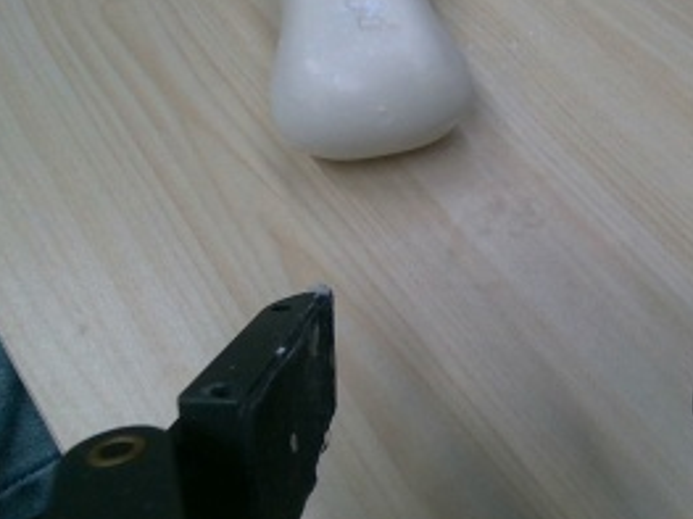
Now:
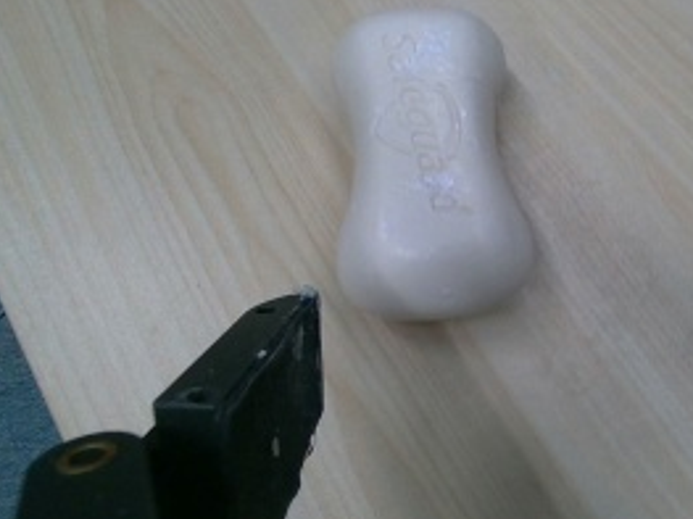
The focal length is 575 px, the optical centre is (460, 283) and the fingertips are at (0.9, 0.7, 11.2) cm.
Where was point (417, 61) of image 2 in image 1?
out of view
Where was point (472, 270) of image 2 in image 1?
[405, 84]
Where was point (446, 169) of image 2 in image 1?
out of view
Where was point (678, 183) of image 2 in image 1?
[615, 31]
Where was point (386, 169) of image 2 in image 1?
[310, 0]
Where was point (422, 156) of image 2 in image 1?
out of view
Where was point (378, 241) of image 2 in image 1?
[306, 67]
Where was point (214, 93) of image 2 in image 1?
out of view
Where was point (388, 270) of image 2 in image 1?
[319, 95]
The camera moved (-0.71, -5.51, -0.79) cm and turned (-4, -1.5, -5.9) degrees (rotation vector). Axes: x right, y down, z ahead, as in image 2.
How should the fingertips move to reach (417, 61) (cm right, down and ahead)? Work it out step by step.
Match in image 1: out of view, so can't triangulate
Depth ≈ 15.5 cm
Right of the camera = (x - centre x) · depth / focal length = (417 - 460) · 15.5 / 575 = -1.2 cm
Down from the camera = (y - centre y) · depth / focal length = (61 - 283) · 15.5 / 575 = -6.0 cm
Offset = (right, down, depth) - fingertips = (-1.2, -6.0, 15.5) - (0.9, 0.7, 11.2) = (-2.1, -6.7, 4.3) cm
If I closed now, would that point be between the fingertips? no
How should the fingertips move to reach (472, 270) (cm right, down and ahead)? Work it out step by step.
Match in image 1: (405, 84)
Lens distortion: small
Corrected for the turn = (405, 84) rotated by (4, 1.5, 5.9) degrees = (442, 34)
Parallax in y = 34 - 270 = -236 px
Pixels from centre = 34 - 283 = -249 px
Depth = (focal length · move down - pixels from centre · move ahead) / parallax = (575 · (-5.51) - (-249) · (-0.79)) / (-236) = (-3168.25 - 196.71) / (-236) = -3364.96 / (-236) = 14.3 cm
Right of the camera = (x - centre x) · depth / focal length = (472 - 460) · 14.3 / 575 = 0.3 cm
Down from the camera = (y - centre y) · depth / focal length = (270 - 283) · 14.3 / 575 = -0.3 cm
Offset = (right, down, depth) - fingertips = (0.3, -0.3, 14.3) - (0.9, 0.7, 11.2) = (-0.6, -1.0, 3.1) cm
If I closed now, would that point be between the fingertips? no
